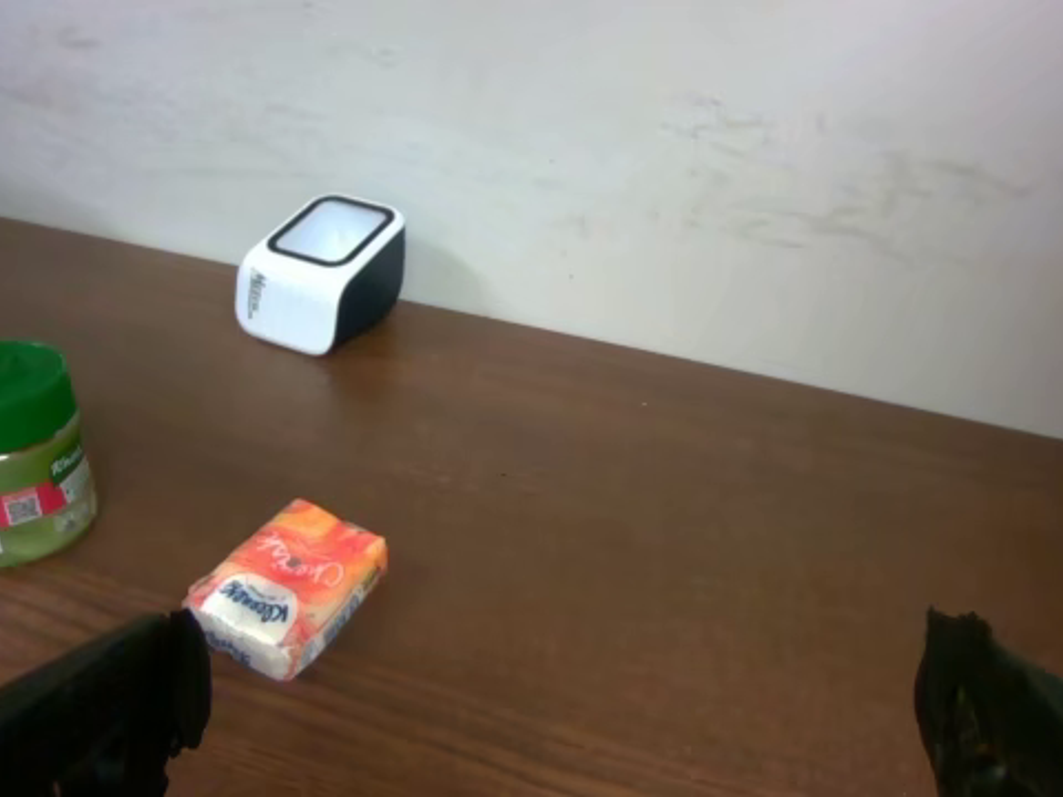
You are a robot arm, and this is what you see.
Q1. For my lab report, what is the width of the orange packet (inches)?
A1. To grasp the orange packet, the gripper must open about 3.0 inches.

